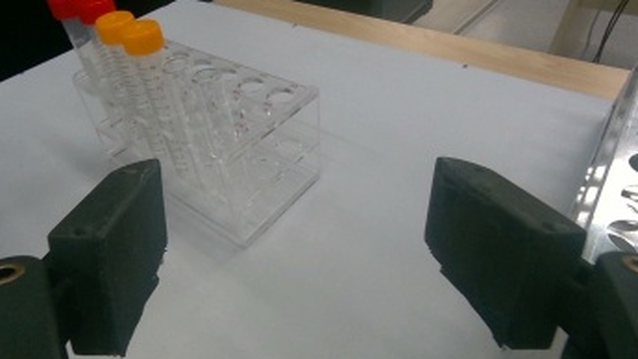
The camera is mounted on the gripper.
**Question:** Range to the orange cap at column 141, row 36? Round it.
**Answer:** 8 inches

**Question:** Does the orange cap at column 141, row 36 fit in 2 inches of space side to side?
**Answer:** yes

